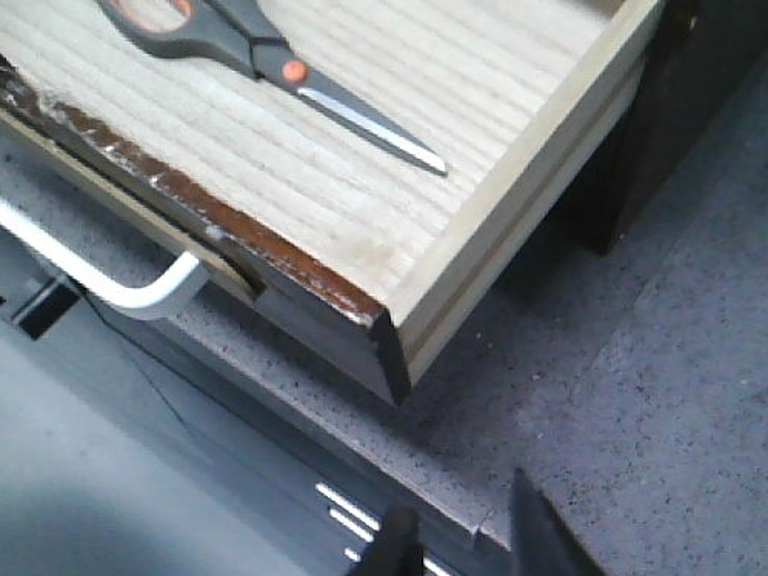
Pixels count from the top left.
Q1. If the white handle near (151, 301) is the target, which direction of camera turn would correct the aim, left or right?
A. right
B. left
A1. B

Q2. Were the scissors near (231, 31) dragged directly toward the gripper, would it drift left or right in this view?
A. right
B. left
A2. A

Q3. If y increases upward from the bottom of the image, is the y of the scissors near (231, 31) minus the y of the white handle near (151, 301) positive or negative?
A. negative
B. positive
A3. B

